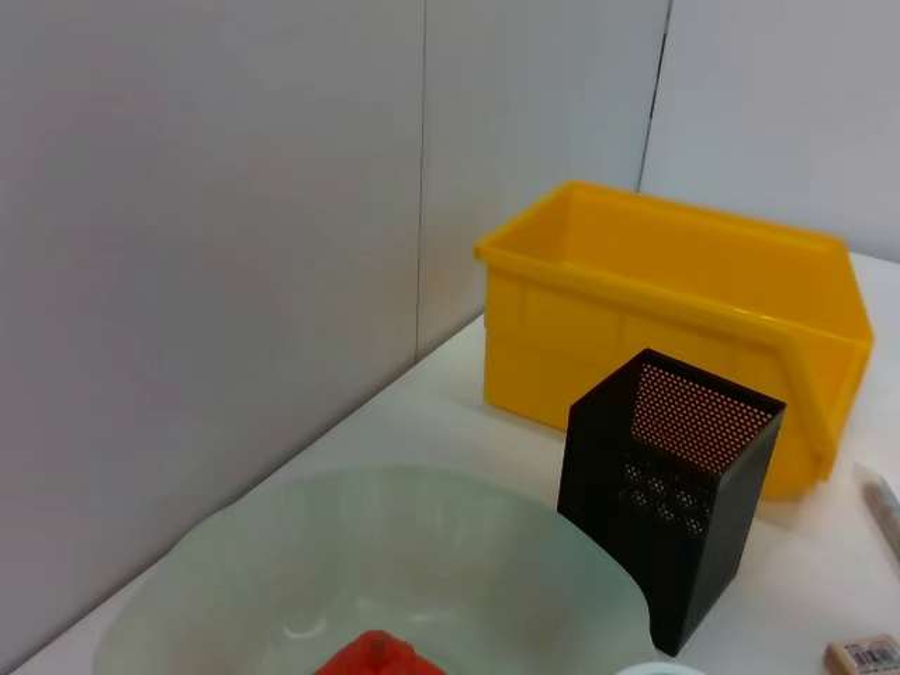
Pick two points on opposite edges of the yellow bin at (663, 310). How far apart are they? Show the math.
Physical size ≈ 23.1 cm
Edges: (483, 264), (857, 388)
Size in pixels = √((857 − 483)² + (388 − 264)²) = 394 px
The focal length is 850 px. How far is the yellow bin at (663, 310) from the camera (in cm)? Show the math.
Distance = focal length × physical size / size in pixels = 850 × 23.1 / 394 = 49.8 cm
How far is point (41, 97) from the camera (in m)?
0.31
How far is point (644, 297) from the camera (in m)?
0.46
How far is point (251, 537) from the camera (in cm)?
38.9
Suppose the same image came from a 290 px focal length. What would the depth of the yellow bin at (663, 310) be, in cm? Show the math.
Distance = focal length × physical size / size in pixels = 290 × 23.1 / 394 = 17.0 cm
